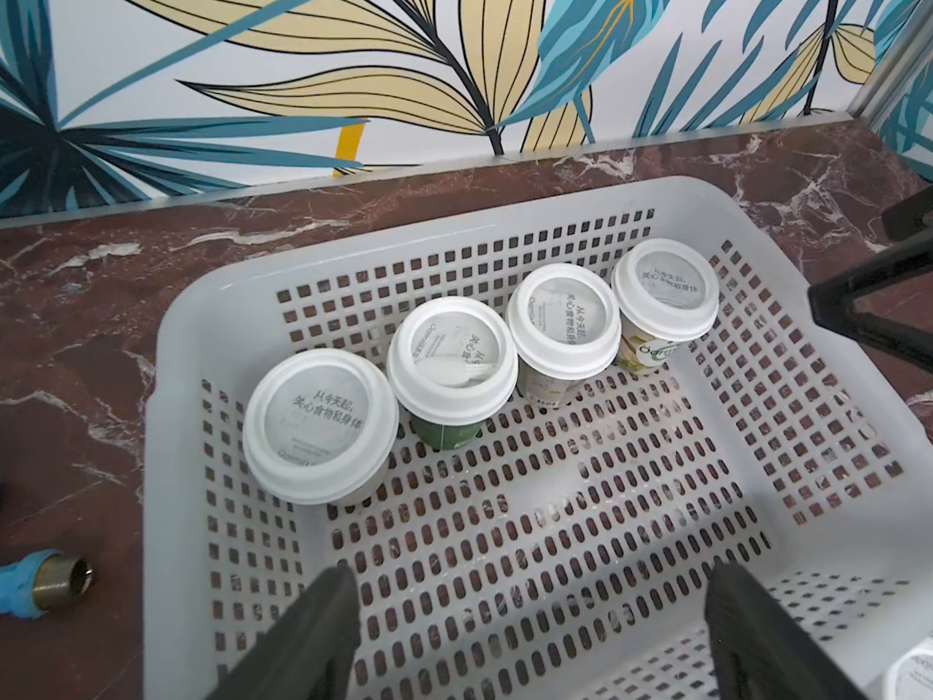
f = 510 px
**Question:** To drop the yogurt cup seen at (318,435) out of the shot soonest, which way should the camera pan, left or right?
A: right B: left
**Answer:** A

**Question:** Is the gripper's horizontal pixel coordinate larger or smaller than the yogurt cup's, when x is measured from the right edge of the camera image?
A: smaller B: larger
**Answer:** A

